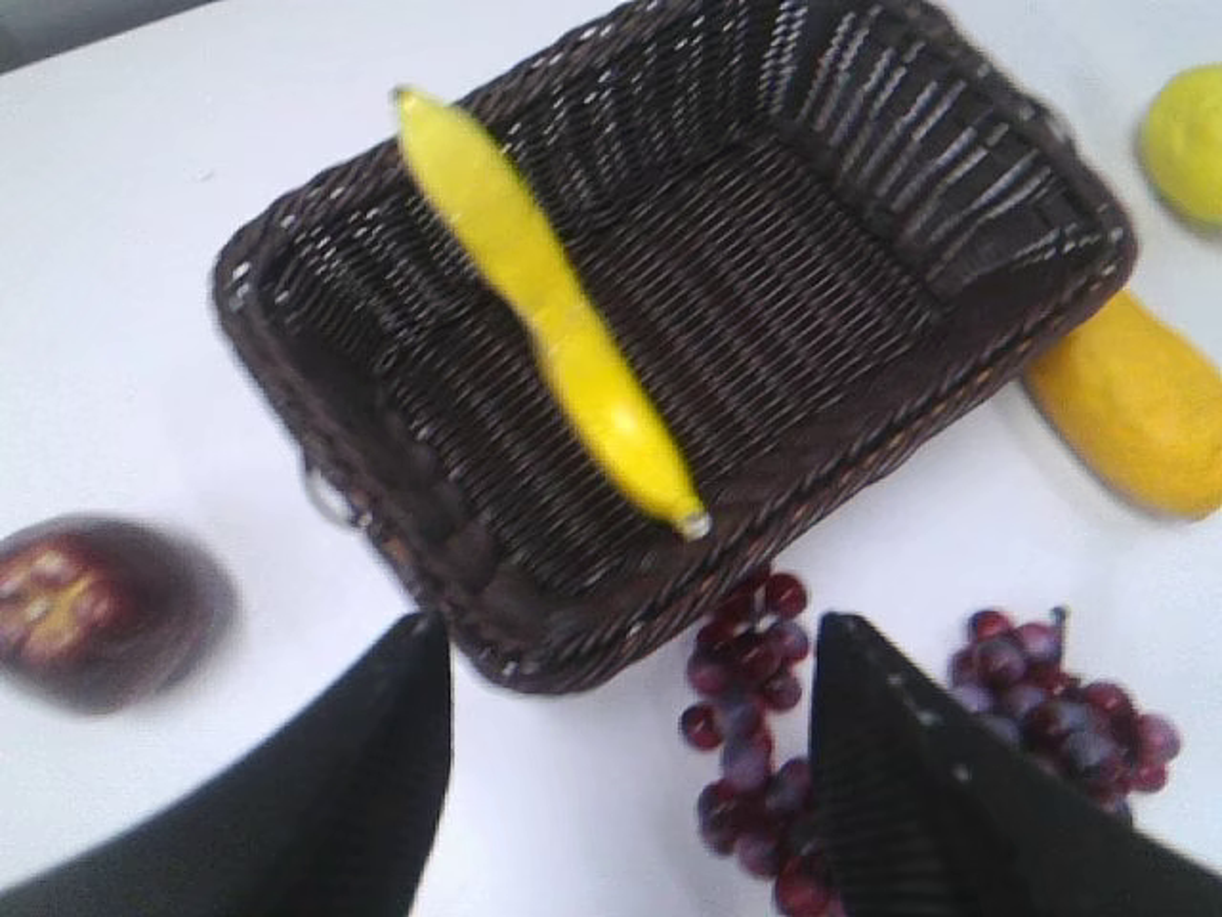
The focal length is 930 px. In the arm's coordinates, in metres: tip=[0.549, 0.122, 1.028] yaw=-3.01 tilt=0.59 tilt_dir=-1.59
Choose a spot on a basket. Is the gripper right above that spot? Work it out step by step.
Basket: at (382, 516)
Spot straight below the gripper: (570, 662)
Offset right in the picture ≈ -0.059 m
Offset up in the picture ≈ 0.043 m
Picture right, in the arm's axes = (cos(yaw), sin(yaw)) = (cos(-3.01), sin(-3.01)) = (-0.991, -0.131)
Picture up, in the arm's axes = (-sin(yaw), cos(yaw)) = (0.131, -0.991)
Move = offset right × picture right + offset up × picture up = -0.059 × (-0.991, -0.131) + 0.043 × (0.131, -0.991) = (0.064, -0.035) m
Goal = tip + move = (0.549, 0.122) + (0.064, -0.035) = (0.613, 0.087) m
Distance to move = √(0.064² + (-0.035)²) = 0.073 m
Lined up (within 0.02 m)? 0.073 ≥ 0.02, so no
